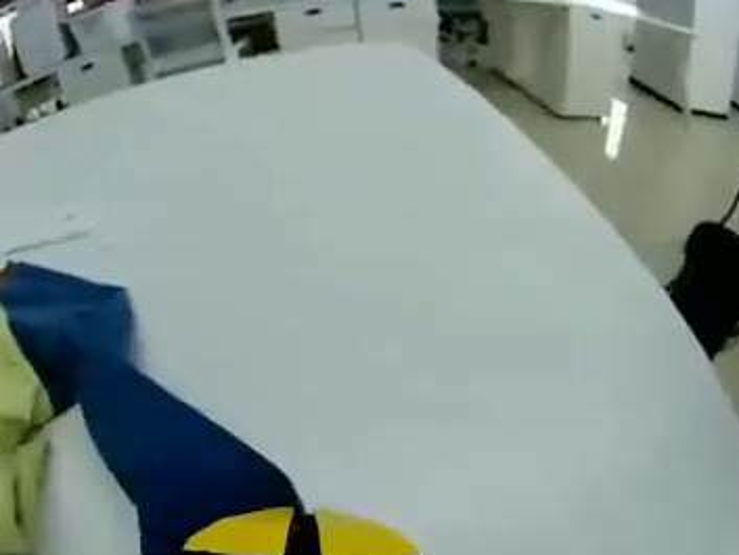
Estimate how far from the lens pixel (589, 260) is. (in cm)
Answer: 27.3 centimeters
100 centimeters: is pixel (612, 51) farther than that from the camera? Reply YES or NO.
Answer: YES
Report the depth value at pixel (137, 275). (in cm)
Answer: 29.5 centimeters
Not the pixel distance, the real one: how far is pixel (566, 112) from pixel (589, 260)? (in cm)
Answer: 255.1 centimeters
